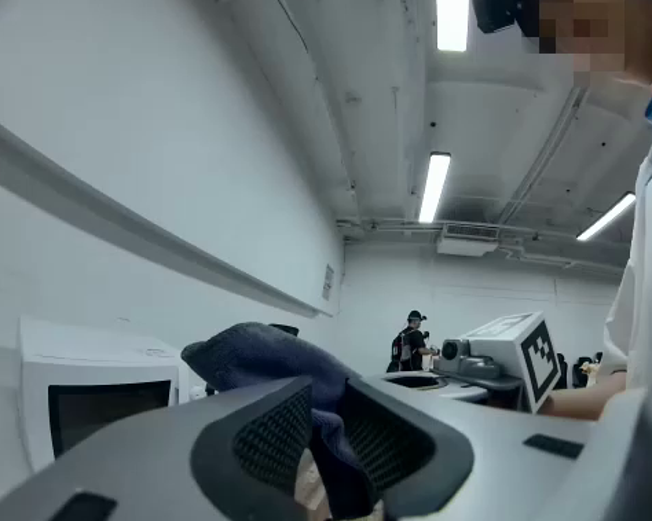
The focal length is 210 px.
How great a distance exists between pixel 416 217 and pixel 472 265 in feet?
5.109

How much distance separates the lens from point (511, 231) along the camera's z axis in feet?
9.520

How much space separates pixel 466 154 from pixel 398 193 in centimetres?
108.3

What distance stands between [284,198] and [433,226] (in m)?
2.656

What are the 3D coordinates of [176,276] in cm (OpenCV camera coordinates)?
(-93.1, 8.6, 113.1)

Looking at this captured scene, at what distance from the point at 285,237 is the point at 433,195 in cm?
176.5

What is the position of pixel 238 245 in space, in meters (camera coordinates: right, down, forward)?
(-0.636, -0.118, 1.454)

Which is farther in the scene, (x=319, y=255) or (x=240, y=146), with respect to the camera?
(x=319, y=255)

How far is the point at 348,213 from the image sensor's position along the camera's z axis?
3501 mm

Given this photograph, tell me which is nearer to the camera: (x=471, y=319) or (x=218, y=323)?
(x=218, y=323)

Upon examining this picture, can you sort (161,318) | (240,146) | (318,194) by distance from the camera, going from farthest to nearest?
(318,194) > (240,146) > (161,318)

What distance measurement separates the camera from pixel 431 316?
11.082 ft

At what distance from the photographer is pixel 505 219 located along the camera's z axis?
2780 mm

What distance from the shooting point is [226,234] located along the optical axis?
4.373 feet

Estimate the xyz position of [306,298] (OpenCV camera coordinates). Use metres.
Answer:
(-0.255, 0.489, 2.589)

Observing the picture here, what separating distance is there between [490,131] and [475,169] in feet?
1.967

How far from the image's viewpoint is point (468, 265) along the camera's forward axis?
352.8 centimetres

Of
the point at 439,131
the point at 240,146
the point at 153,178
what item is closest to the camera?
the point at 153,178

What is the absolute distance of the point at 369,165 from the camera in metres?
2.615

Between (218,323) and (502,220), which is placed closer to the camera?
(218,323)

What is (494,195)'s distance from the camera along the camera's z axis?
2.582 m

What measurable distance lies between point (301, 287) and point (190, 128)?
1922 millimetres

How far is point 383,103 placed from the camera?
182.4 cm
